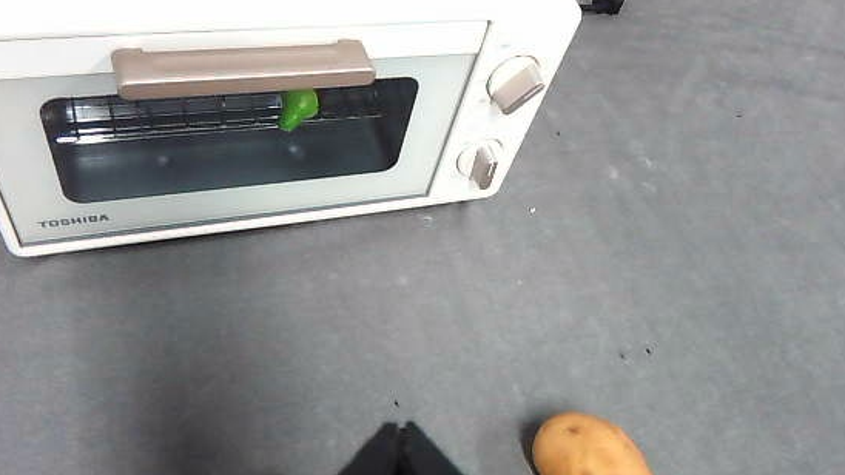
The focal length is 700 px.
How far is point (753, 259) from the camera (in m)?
0.65
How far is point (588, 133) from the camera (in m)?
0.70
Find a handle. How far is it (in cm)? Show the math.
Pixel: (306, 65)
Opposite edges: (116, 74), (372, 65)
Apparent size = sqrt((372 - 116)**2 + (74 - 65)**2) = 256 px
Physical size ~ 13.3 cm
Depth = focal length * physical size / apparent size = 700 * 13.3 / 256 = 36.4 cm
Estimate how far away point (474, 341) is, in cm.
54.0
